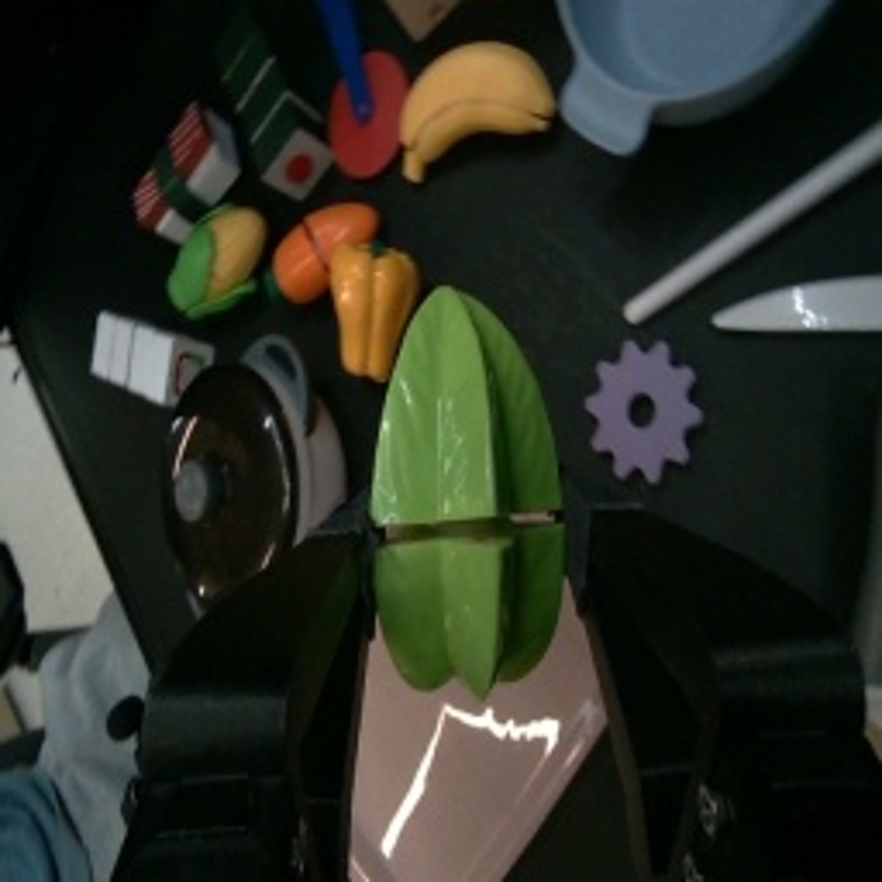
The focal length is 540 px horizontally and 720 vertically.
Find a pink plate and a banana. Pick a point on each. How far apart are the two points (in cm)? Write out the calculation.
Pink plate: pixel (442, 787), depth ≈ 32.0 cm
Banana: pixel (480, 98), depth ≈ 29.2 cm
Difference in the image plane ≈ 29.4 cm
Depth difference = 32.0 − 29.2 = 2.8 cm
Total distance = √(difference in the image plane² + depth difference²) = √(29.4² + 2.8²) = 29.5 cm
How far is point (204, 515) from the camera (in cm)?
30.4
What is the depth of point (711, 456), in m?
0.258
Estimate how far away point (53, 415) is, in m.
0.514
